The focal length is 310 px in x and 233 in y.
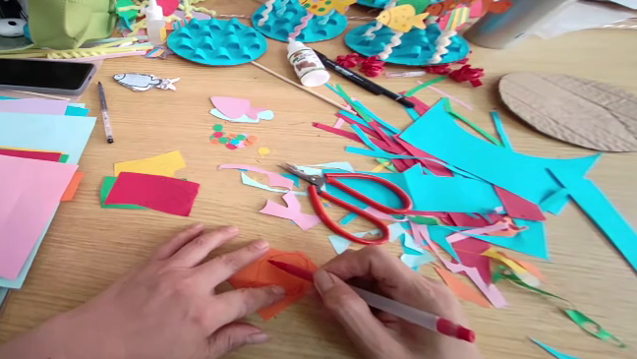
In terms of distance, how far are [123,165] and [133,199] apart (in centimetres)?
5.1

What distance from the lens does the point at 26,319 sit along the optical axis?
20.8 cm

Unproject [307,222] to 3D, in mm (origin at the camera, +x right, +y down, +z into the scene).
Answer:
(-12, 52, 328)

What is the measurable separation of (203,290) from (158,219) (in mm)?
97

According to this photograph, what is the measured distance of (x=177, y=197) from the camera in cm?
29.2

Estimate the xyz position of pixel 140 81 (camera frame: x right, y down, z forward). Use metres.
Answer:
(-0.213, -0.165, 0.343)

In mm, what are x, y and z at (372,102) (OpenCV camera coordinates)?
(63, -124, 433)

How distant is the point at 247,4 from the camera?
0.500m

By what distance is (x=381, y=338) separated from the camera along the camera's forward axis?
0.783 feet

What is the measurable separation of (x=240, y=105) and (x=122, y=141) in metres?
0.157

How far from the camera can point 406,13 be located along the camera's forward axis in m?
0.428

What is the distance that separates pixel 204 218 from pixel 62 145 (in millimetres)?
186

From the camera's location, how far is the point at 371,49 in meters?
0.472

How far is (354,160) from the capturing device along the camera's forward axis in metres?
0.380

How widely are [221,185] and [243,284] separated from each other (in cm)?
11.2

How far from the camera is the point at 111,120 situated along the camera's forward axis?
11.98 inches

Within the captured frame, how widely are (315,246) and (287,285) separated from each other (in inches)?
2.00

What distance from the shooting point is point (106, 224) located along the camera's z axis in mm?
259
